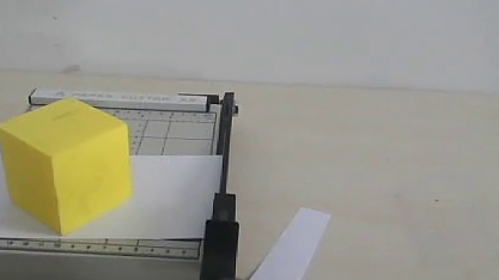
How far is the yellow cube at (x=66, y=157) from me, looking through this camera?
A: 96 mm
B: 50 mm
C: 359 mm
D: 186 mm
C
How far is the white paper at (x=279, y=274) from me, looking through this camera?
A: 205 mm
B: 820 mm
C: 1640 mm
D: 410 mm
D
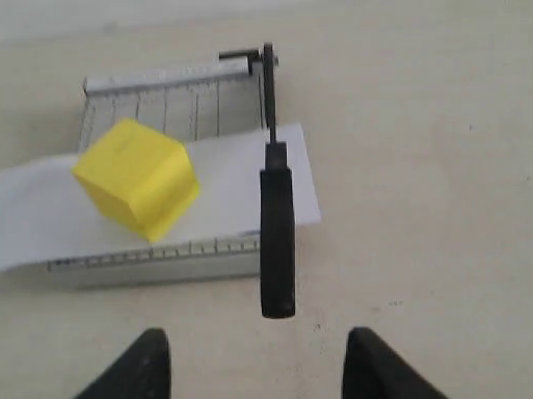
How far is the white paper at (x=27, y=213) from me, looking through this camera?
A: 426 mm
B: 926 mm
A
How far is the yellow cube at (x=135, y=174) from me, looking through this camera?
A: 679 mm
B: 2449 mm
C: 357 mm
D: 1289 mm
C
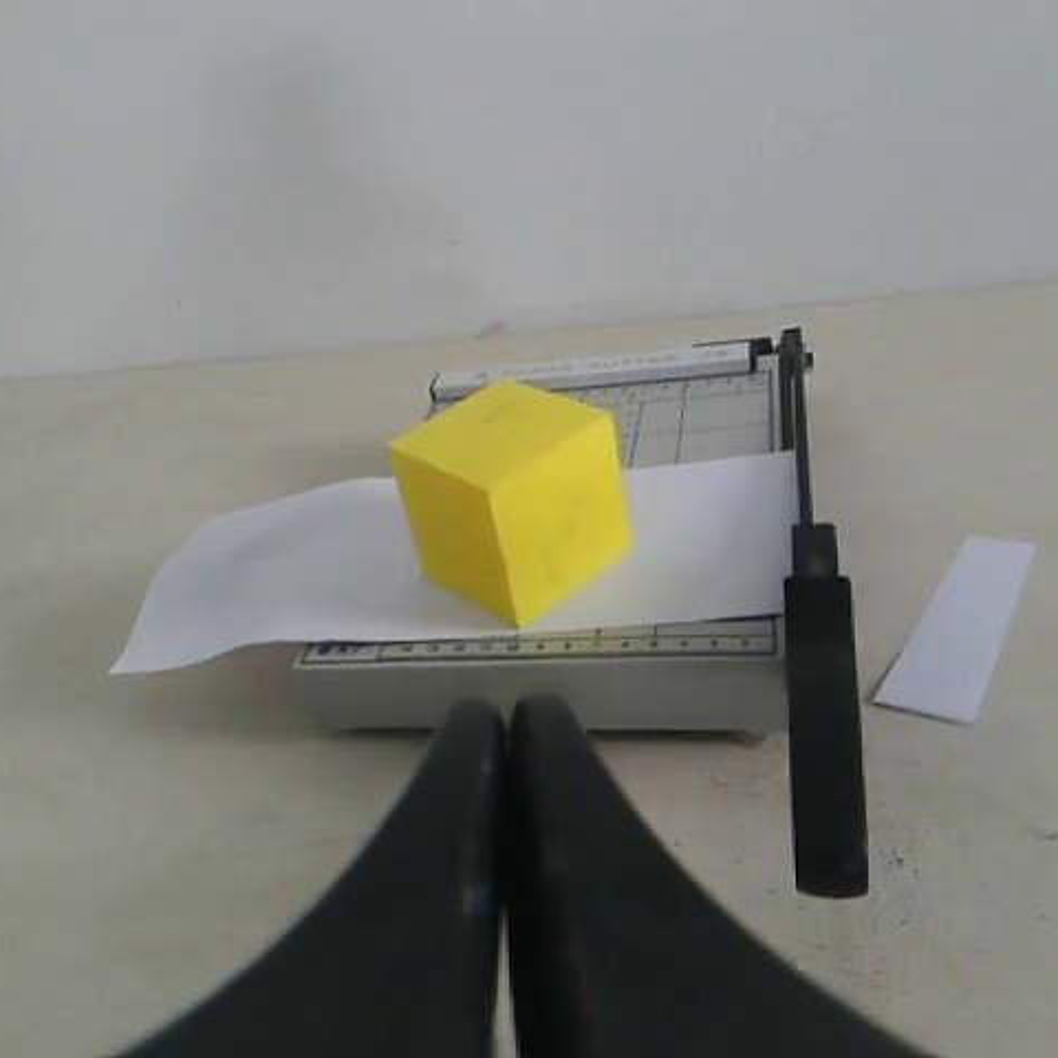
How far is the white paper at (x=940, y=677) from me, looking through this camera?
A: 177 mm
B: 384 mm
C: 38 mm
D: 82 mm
B
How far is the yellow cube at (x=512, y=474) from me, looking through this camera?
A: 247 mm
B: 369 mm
B
